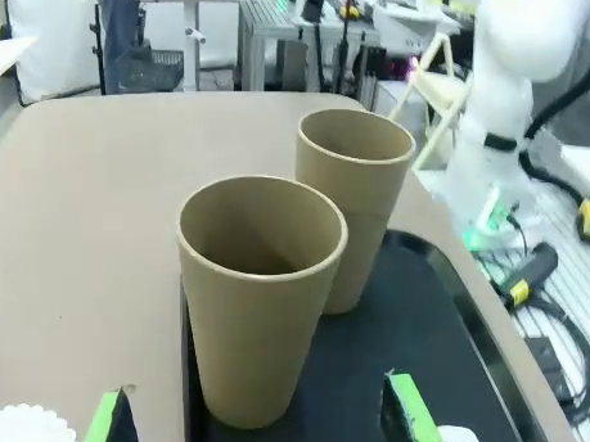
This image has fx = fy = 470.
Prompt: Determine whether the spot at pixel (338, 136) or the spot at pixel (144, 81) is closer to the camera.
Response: the spot at pixel (338, 136)

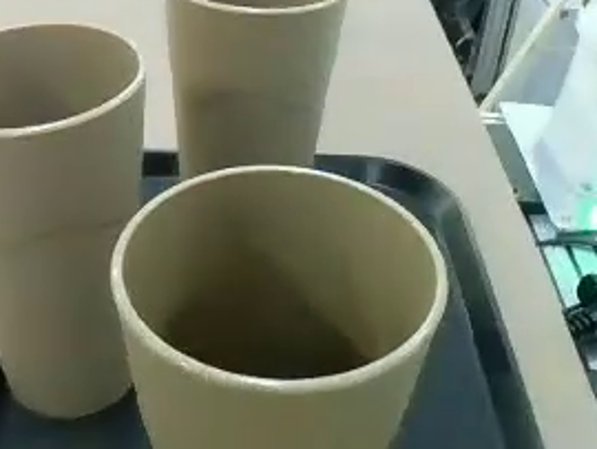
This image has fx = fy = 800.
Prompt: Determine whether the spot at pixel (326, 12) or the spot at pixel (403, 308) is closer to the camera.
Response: the spot at pixel (403, 308)

